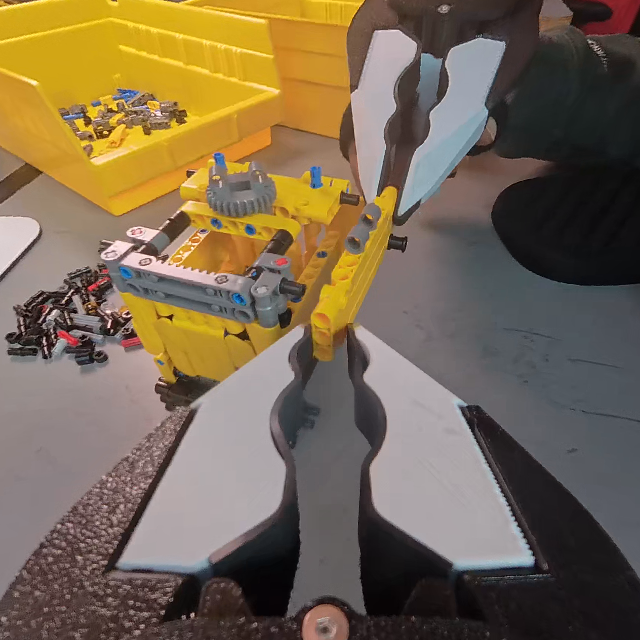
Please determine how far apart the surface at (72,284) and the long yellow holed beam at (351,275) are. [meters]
0.243m.
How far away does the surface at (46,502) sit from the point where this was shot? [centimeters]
18.9cm.
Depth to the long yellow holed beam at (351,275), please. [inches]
5.7in.
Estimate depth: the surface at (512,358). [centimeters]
23.8cm.
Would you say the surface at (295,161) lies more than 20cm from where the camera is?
Yes.
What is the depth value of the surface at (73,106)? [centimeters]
53.5cm.
